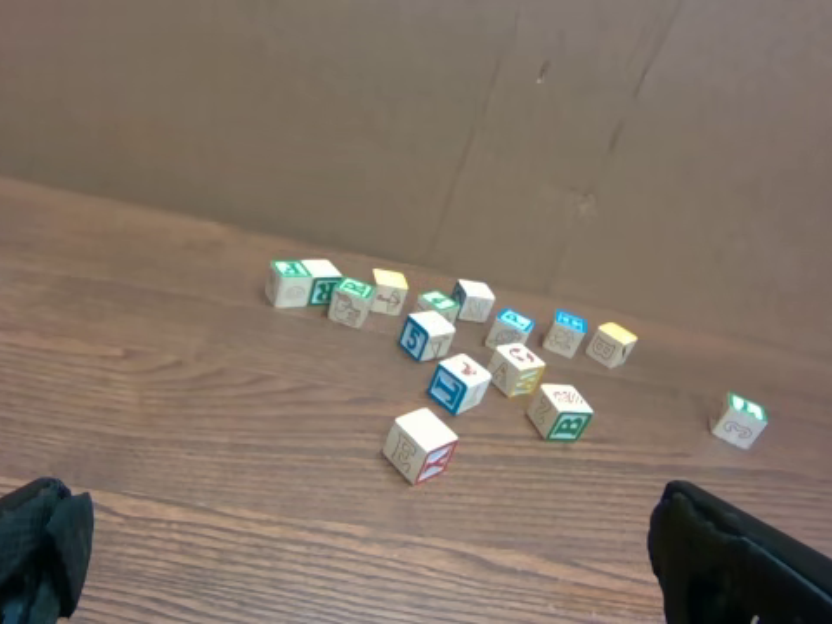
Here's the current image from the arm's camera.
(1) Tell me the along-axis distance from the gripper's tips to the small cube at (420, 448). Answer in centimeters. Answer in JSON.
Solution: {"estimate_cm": 19.5}
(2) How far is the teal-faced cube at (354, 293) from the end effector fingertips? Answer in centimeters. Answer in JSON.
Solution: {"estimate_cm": 38.8}
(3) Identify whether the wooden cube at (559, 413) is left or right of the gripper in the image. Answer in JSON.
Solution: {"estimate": "right"}
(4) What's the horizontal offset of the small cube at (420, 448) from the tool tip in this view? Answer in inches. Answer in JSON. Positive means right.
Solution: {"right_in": 1.7}
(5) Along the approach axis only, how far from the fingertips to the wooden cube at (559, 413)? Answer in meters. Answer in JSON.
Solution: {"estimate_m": 0.263}
